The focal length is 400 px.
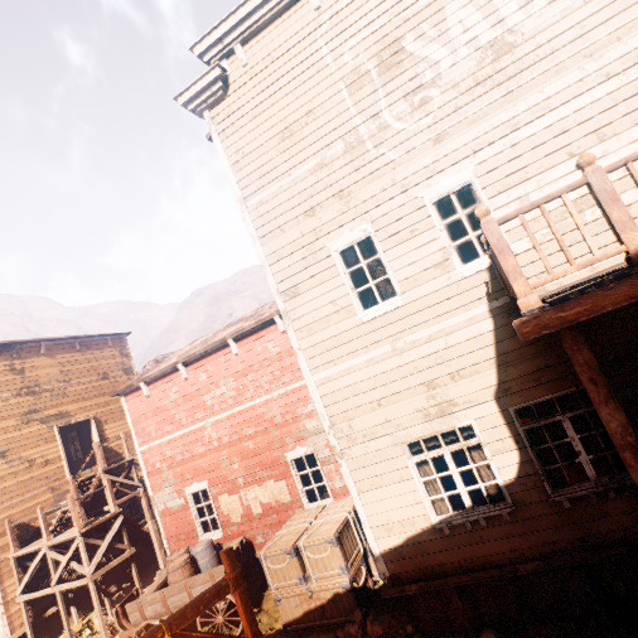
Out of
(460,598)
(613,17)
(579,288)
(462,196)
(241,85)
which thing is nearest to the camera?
(579,288)

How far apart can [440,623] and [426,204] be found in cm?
750

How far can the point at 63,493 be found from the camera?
17199mm

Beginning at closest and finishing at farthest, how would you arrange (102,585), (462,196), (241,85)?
(241,85) → (462,196) → (102,585)

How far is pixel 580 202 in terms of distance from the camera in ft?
20.5

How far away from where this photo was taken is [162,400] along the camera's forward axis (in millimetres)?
13768

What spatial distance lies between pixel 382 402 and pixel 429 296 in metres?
2.18

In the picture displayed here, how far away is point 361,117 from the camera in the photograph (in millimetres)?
7624

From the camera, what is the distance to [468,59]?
680 cm

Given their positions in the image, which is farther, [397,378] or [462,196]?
[462,196]

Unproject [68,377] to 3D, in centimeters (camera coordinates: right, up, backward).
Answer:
(-1159, -264, -1911)

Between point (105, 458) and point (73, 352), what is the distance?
5.22 m

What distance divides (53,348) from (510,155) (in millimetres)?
20275

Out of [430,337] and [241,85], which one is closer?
[430,337]

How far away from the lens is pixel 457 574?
728 cm

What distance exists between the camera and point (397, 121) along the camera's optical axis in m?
7.35

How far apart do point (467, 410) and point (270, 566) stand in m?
6.11

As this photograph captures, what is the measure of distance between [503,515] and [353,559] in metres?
4.05

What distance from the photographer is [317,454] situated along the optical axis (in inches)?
454

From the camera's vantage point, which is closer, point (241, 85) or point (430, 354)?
point (430, 354)

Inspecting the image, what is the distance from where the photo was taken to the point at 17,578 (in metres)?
14.7

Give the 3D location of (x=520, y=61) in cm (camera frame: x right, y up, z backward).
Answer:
(341, 438, -648)

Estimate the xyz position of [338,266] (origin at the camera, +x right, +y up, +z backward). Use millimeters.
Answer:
(388, 1058, -7899)
